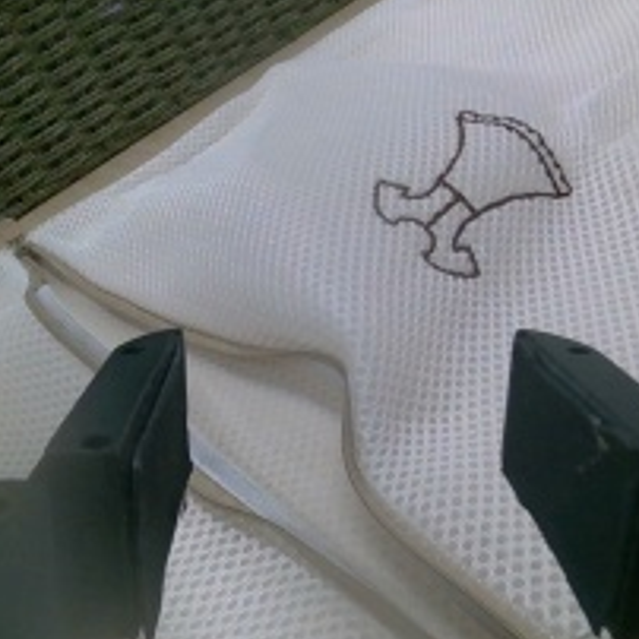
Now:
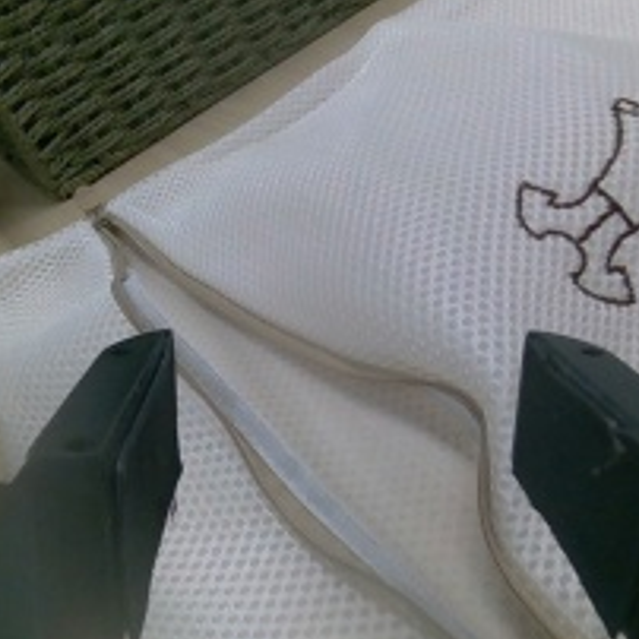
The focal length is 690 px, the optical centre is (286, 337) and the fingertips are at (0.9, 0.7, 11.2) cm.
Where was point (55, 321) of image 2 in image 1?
out of view
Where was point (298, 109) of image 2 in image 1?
[203, 141]
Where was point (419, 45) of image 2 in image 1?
[306, 82]
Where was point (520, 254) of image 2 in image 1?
[376, 237]
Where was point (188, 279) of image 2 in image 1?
[100, 292]
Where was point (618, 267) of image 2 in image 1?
[463, 246]
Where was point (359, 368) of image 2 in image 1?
[244, 349]
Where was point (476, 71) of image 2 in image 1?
[348, 98]
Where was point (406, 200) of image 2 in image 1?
[285, 204]
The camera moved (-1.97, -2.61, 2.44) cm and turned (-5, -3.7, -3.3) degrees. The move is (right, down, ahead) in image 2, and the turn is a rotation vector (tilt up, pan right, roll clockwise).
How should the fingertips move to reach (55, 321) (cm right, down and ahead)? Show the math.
Same point in image 1: out of view, so can't triangulate
Estimated depth ≈ 26.4 cm
Right of the camera = (x - centre x) · depth / focal length = (55 - 286) · 26.4 / 690 = -8.8 cm
Down from the camera = (y - centre y) · depth / focal length = (321 - 337) · 26.4 / 690 = -0.6 cm
From the fingertips = (right, down, depth) - fingertips = (-8.8, -0.6, 26.4) - (0.9, 0.7, 11.2) = (-9.7, -1.3, 15.2) cm
Between the fingers? no
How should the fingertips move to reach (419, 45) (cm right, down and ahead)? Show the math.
Same point in image 1: (306, 82)
Lens distortion: small
With the camera's turn undone = (306, 82) rotated by (5, 3.7, 3.3) degrees = (369, 13)
Shift in x = 369 - 419 = -50 px
Pixels from centre = 369 - 286 = 83 px
Depth = (focal length · move right - pixels from centre · move ahead) / shift = (690 · (-1.97) - 83 · 2.44) / (-50) = (-1359.3 - 202.52) / (-50) = -1561.82 / (-50) = 31.2 cm
Right of the camera = (x - centre x) · depth / focal length = (419 - 286) · 31.2 / 690 = 6.0 cm
Down from the camera = (y - centre y) · depth / focal length = (45 - 337) · 31.2 / 690 = -13.2 cm
From the fingertips = (right, down, depth) - fingertips = (6.0, -13.2, 31.2) - (0.9, 0.7, 11.2) = (5.1, -13.9, 20.0) cm
Between the fingers? no
